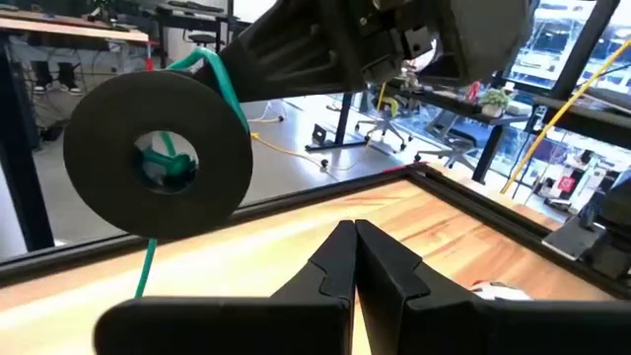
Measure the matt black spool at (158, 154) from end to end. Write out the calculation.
Physical size ~ 6.3 cm
Edge pixels: (158, 72), (158, 238)
Apparent size = 238 - 72 = 166 px
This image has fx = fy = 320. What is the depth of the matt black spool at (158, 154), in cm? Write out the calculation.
Depth = focal length * physical size / apparent size = 320 * 6.3 / 166 = 12.1 cm
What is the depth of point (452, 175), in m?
0.761
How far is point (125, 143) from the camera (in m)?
0.114
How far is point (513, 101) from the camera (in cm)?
179.2
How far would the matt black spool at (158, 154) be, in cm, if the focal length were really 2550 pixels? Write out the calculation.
Depth = focal length * physical size / apparent size = 2550 * 6.3 / 166 = 96.8 cm
